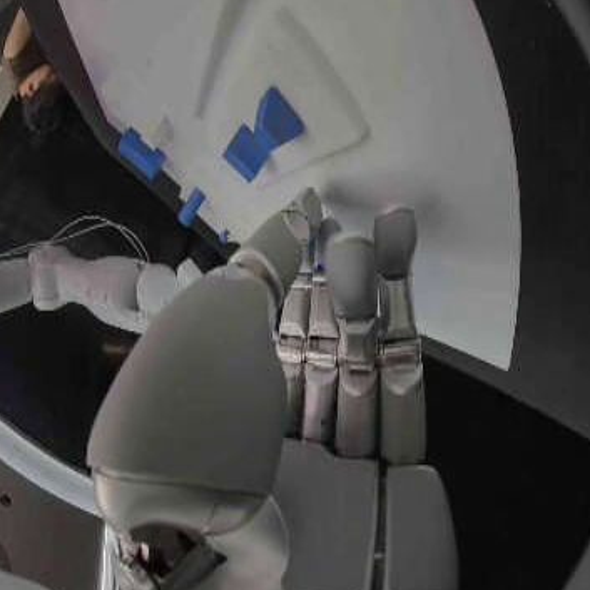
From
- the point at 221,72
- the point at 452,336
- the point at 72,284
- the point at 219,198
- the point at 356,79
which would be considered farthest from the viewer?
the point at 72,284

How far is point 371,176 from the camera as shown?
99 millimetres

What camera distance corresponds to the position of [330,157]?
0.346 ft

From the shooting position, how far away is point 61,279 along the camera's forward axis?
30.1 centimetres

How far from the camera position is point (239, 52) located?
0.257ft

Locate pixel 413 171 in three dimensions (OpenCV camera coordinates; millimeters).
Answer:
(50, -40, 83)

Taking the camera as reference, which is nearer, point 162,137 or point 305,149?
point 305,149

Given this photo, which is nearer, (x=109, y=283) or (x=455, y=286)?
(x=455, y=286)

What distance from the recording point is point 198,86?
100mm

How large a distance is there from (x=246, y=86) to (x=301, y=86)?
0.102 feet

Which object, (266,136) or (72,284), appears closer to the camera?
(266,136)

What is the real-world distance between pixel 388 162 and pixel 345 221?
5.5 cm

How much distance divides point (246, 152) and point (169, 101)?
84mm

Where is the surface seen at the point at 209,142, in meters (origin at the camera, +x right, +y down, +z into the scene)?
(-0.065, -0.098, 0.157)

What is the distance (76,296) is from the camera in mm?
311

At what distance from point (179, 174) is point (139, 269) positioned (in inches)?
7.13

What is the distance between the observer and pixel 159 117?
15.4 cm

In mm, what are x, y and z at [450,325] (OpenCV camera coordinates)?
(114, 16, 147)

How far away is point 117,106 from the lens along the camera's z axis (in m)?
0.153

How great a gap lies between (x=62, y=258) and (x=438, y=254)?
0.596 metres

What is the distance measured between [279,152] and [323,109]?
0.042 metres

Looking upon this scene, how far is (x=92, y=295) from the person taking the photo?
0.314 meters

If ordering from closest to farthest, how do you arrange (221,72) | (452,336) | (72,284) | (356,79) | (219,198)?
(356,79)
(221,72)
(452,336)
(219,198)
(72,284)
